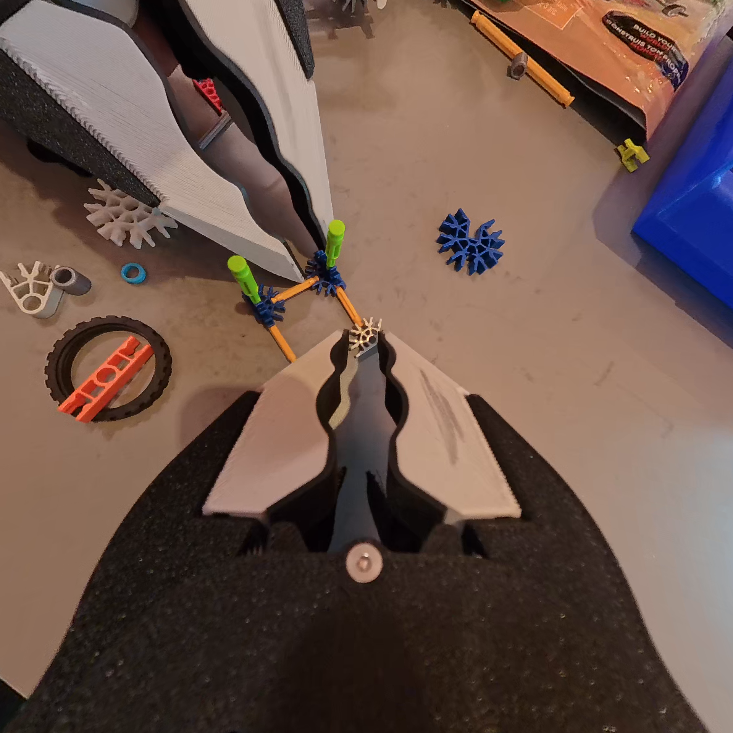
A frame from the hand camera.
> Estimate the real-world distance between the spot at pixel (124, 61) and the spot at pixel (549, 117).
The direct distance between the spot at pixel (124, 61) and the spot at pixel (549, 117) works out to 0.237 m.
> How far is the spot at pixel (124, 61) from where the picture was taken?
The camera's distance to the spot at pixel (124, 61) comes out to 0.079 m.
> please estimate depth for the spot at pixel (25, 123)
Relative to the camera, the spot at pixel (25, 123) sits at a depth of 0.075 m.
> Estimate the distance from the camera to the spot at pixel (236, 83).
The spot at pixel (236, 83) is at a depth of 0.097 m.
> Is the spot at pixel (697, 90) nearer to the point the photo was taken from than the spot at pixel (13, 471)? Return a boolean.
False
